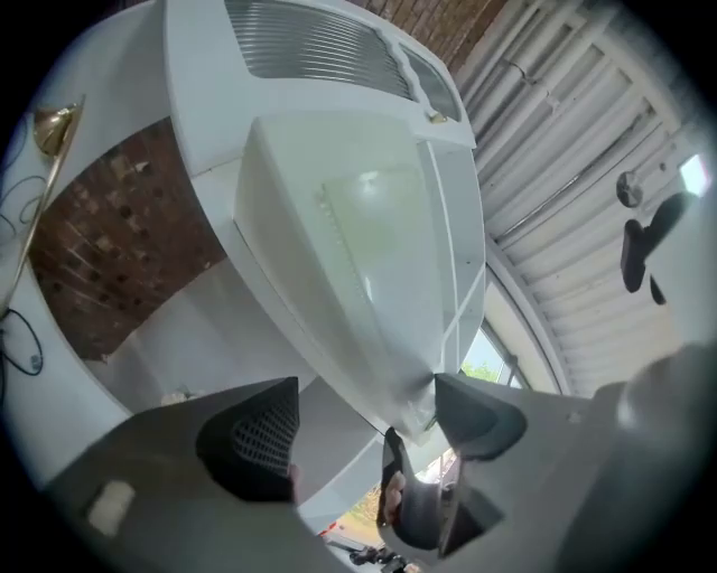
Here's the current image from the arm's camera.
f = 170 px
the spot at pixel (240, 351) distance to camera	21.5 inches.
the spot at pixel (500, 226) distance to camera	43.7 inches.
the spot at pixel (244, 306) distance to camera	24.0 inches.
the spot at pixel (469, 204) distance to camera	17.5 inches.
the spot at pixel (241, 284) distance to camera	24.8 inches.
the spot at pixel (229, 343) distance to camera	21.3 inches.
